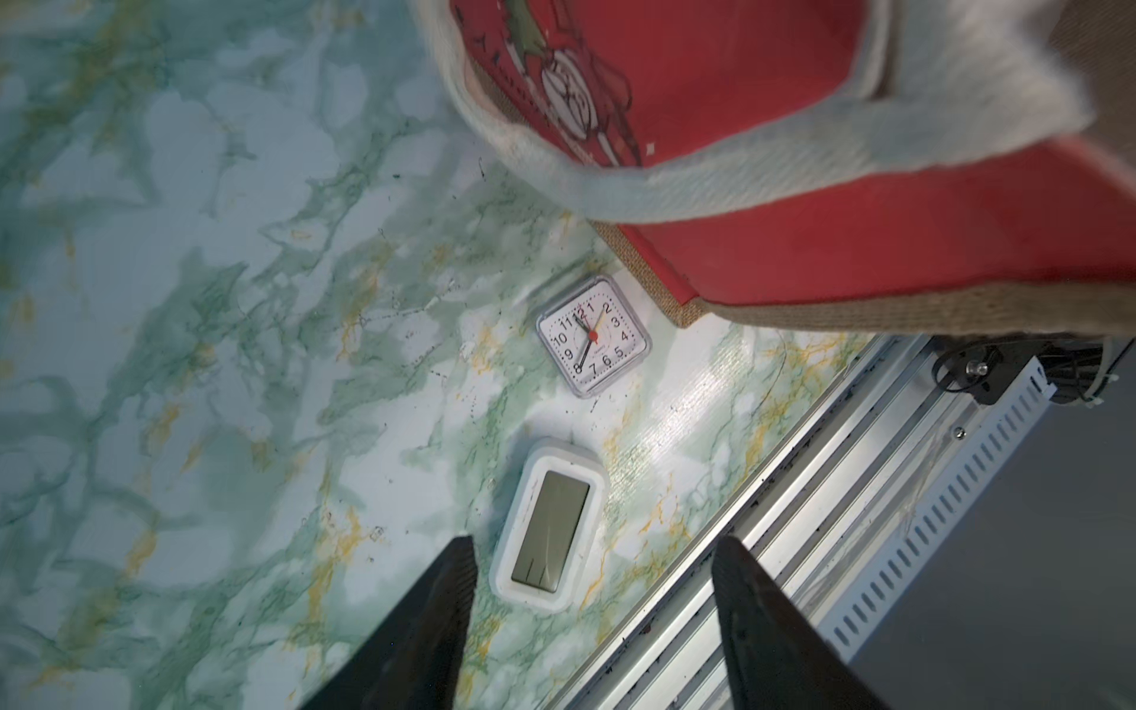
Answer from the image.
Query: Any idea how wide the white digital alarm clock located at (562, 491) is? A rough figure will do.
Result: 0.05 m
